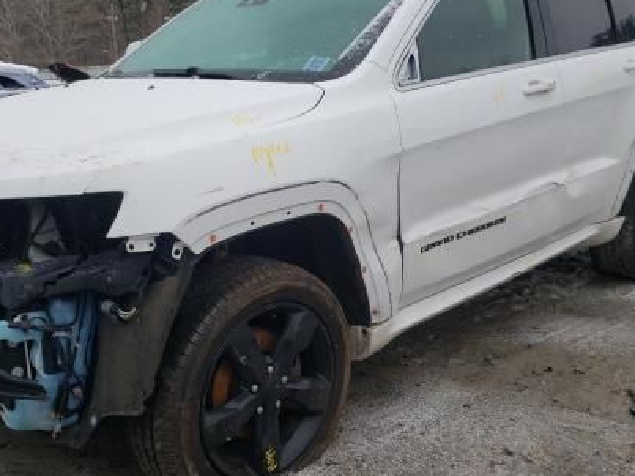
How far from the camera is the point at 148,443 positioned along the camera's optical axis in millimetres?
2540

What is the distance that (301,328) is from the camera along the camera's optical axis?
2815 mm

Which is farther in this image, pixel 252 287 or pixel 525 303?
pixel 525 303

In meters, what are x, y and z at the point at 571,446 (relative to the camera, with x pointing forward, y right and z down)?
(3.16, 0.97, 0.80)

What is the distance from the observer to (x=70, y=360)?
238 cm

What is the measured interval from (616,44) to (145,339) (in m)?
3.33

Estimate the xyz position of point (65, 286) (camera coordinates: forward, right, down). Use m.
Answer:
(2.27, -0.72, 0.14)

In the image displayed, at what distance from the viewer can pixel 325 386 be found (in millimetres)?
2957

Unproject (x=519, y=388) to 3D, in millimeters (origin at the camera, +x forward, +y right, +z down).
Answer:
(3700, 902, 675)

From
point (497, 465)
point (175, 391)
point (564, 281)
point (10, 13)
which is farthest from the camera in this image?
point (10, 13)

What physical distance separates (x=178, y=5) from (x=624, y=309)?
42365 millimetres

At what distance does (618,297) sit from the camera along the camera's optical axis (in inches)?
196

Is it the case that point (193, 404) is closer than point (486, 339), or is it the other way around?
point (193, 404)

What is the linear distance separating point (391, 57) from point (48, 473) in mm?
2043

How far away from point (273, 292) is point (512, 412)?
1351mm

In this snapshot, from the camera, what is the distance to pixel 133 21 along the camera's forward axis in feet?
142

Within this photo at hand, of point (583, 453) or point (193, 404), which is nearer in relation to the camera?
point (193, 404)

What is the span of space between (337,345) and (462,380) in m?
1.04

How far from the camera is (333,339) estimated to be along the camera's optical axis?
2959mm

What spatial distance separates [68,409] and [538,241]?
246 centimetres

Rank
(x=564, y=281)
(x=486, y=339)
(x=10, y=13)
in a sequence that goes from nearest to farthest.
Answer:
(x=486, y=339)
(x=564, y=281)
(x=10, y=13)

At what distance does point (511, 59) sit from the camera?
12.3ft

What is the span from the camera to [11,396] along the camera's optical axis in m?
2.38
